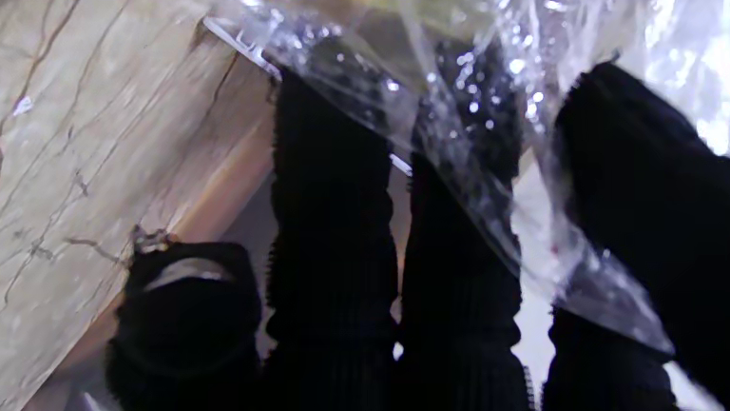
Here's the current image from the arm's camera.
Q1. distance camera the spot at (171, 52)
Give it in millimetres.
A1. around 287 mm

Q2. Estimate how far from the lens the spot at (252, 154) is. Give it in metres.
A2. around 0.524 m

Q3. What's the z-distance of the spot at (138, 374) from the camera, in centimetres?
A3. around 8.1 cm

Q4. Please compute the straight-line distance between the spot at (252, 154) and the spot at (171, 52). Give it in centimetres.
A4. around 23.8 cm

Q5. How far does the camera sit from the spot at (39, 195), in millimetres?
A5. around 265 mm

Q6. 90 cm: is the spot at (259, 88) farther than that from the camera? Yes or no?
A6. no

